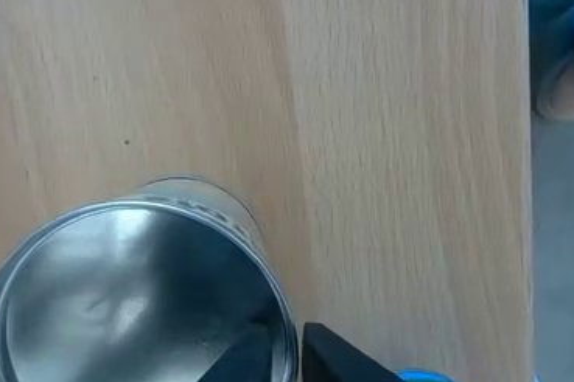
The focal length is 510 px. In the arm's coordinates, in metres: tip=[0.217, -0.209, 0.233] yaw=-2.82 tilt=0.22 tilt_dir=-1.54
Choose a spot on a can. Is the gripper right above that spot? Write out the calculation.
Can: pixel (131, 288)
Where the gripper would land: (245, 273)
Gap right in the image: about -0.035 m
Gap up in the image: about 0.009 m, ignoring height (the point only appears below the landing spot because of the viewpoint)
Image right, in the arm's axes = (cos(yaw), sin(yaw)) = (cos(-2.82), sin(-2.82)) = (-0.949, -0.316)
Image up, in the arm's axes = (-sin(yaw), cos(yaw)) = (0.316, -0.949)
Move = gap right * image right + gap up * image up = -0.035 * (-0.949, -0.316) + 0.009 * (0.316, -0.949) = (0.036, 0.003) m
Target = tip + move = (0.217, -0.209) + (0.036, 0.003) = (0.253, -0.206) m
Distance to move = sqrt(0.036^2 + 0.003^2) = 0.036 m
Lined up (within 0.02 m)? 0.036 >= 0.02, so no
